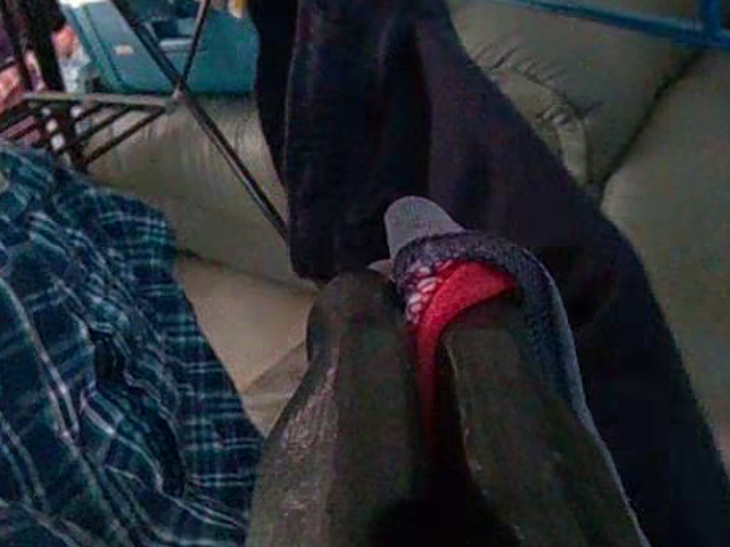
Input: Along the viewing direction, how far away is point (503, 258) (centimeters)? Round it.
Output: It's 8 cm away.
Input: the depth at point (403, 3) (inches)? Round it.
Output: Approximately 9 in.
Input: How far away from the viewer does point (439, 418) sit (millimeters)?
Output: Roughly 68 mm.
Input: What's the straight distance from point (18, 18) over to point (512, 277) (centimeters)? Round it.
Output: I'd say 107 cm.
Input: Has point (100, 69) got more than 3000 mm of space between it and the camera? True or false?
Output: false
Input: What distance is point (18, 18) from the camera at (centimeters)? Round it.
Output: Looks like 93 cm.
